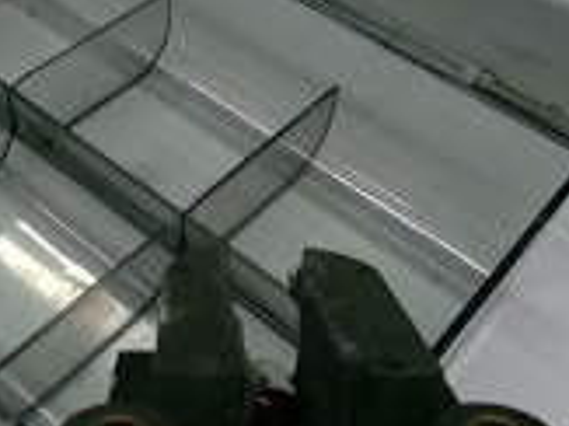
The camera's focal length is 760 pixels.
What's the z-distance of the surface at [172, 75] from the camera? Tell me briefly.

Roughly 0.231 meters from the viewpoint.

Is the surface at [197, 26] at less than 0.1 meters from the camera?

No

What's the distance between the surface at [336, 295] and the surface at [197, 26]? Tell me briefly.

They're about 0.160 meters apart.

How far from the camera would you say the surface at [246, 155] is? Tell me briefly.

0.214 meters or so.

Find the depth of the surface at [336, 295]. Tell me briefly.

The surface at [336, 295] sits about 0.092 meters away.

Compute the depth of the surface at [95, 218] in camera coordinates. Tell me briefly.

Maybe 0.191 meters.

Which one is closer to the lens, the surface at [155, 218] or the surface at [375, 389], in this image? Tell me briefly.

Pretty sure it's the surface at [375, 389].

